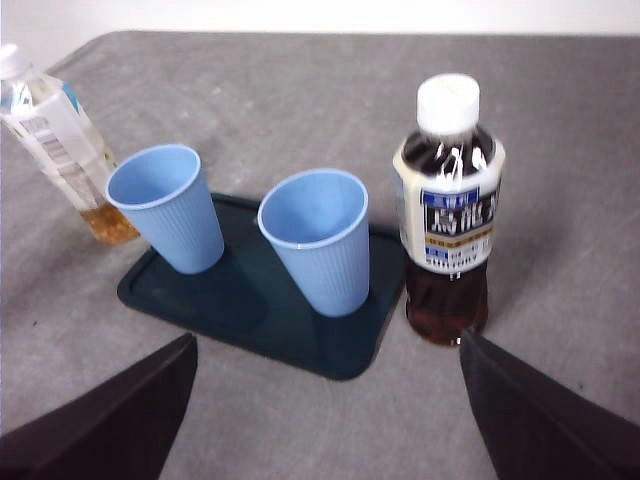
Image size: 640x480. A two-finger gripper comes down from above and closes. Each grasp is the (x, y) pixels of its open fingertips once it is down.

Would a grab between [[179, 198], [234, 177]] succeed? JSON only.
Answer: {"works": true}

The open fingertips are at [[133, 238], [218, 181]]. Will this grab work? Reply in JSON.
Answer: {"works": true}

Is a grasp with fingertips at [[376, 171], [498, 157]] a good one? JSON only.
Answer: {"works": false, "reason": "slips"}

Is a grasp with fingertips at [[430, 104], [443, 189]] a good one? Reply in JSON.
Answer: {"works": true}

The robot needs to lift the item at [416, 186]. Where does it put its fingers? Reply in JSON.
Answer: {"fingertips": [[390, 140], [505, 125]]}

